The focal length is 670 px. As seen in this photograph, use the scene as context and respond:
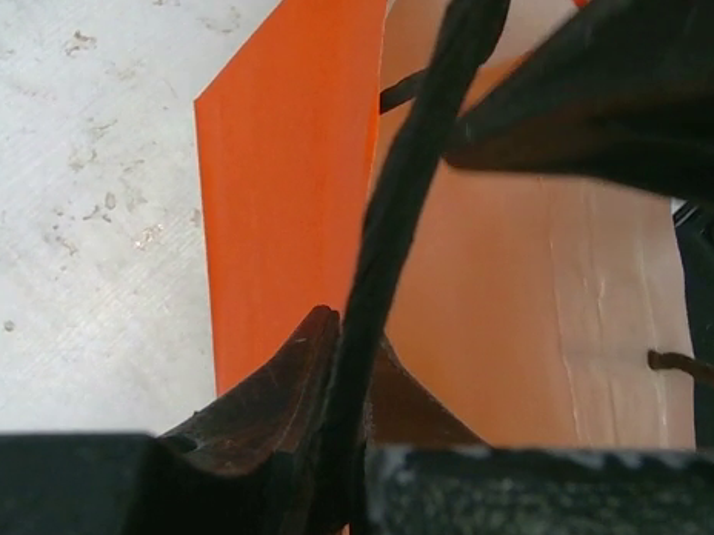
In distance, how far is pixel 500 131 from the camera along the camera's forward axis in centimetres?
11.1

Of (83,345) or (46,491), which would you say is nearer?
(46,491)

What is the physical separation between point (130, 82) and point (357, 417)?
40.0cm

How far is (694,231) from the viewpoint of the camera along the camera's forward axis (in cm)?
46.4

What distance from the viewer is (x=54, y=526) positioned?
0.032 metres

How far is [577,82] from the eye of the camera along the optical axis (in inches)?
3.73

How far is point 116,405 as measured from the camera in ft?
1.406

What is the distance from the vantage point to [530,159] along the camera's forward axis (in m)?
0.119

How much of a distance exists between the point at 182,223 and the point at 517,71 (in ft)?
1.164

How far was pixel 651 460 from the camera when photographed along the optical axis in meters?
0.032

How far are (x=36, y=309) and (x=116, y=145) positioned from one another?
0.116m

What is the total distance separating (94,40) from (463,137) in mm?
384

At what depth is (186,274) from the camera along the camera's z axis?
17.06 inches

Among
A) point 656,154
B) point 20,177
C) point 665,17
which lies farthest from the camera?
point 20,177

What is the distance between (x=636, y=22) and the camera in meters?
0.085

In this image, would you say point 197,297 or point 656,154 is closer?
point 656,154

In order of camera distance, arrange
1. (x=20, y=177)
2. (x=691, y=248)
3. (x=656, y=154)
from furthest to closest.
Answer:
(x=691, y=248)
(x=20, y=177)
(x=656, y=154)

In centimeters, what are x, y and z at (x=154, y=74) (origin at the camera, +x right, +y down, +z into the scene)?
(-13.2, -12.7, 43.4)

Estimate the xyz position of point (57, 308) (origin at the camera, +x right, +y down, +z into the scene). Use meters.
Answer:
(-0.190, 0.026, 0.426)

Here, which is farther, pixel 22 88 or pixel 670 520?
pixel 22 88

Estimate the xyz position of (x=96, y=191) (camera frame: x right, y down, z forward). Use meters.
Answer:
(-0.168, -0.049, 0.429)

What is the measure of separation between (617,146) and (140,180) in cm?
37.3
